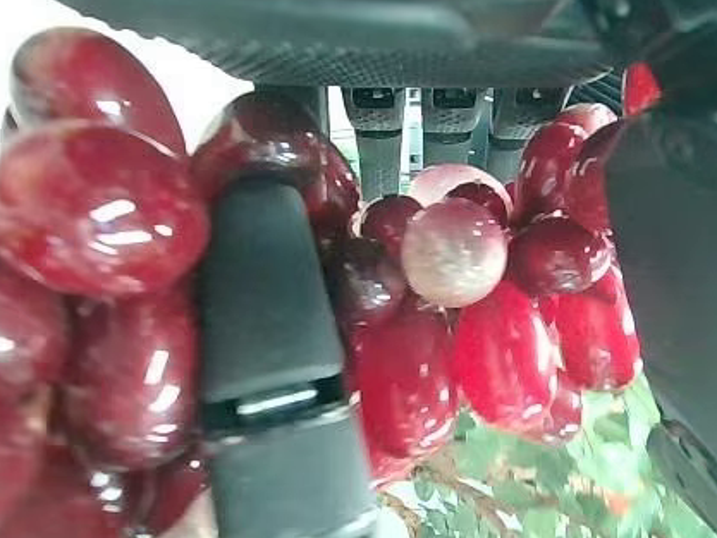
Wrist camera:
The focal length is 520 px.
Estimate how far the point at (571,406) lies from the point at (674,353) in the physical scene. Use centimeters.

2.8 centimeters

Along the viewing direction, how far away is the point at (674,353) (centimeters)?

6.5 centimeters

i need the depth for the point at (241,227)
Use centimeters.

7.6 centimeters

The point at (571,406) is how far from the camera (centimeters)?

9.0 centimeters

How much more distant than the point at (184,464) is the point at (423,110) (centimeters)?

6.7 centimeters

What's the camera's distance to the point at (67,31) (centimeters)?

7.0 centimeters

